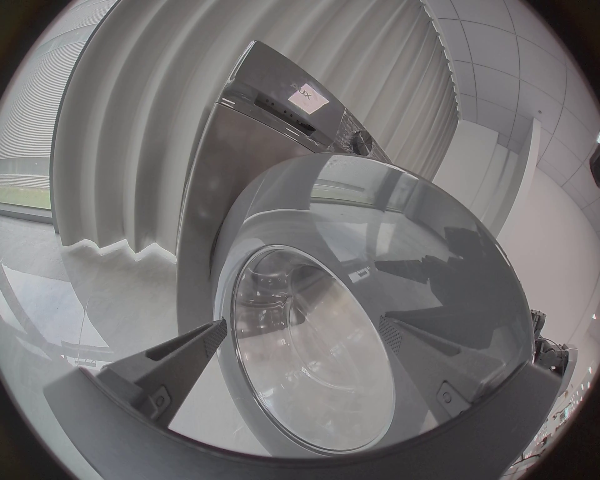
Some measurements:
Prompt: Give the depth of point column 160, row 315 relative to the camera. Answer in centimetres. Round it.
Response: 48 centimetres

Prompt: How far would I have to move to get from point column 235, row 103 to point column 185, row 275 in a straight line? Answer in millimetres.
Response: 339 millimetres

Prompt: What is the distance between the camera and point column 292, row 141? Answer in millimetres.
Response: 260 millimetres

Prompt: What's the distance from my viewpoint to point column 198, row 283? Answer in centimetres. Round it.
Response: 33 centimetres

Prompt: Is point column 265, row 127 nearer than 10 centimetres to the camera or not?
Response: nope

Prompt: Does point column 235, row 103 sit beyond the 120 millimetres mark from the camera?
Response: yep

